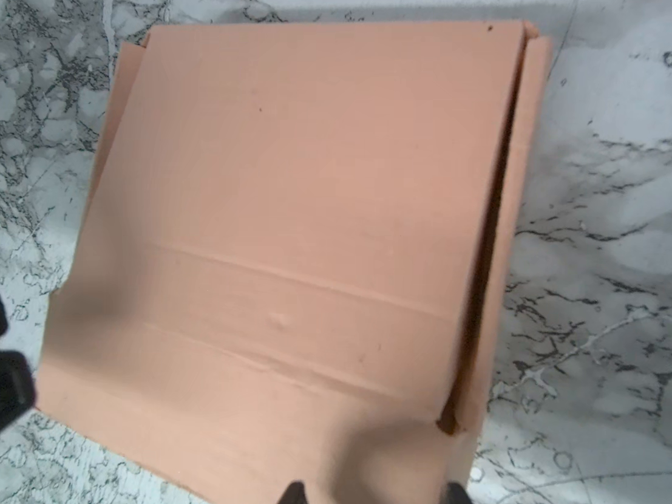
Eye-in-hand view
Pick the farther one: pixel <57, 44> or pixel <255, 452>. Pixel <57, 44>.
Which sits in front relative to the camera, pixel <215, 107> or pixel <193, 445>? Pixel <193, 445>.
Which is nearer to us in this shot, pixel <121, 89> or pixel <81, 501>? Pixel <121, 89>.
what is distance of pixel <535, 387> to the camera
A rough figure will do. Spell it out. Thirteen centimetres.
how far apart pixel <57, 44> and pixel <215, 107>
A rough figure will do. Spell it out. Twenty centimetres.
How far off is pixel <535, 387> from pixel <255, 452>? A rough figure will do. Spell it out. Nine centimetres.
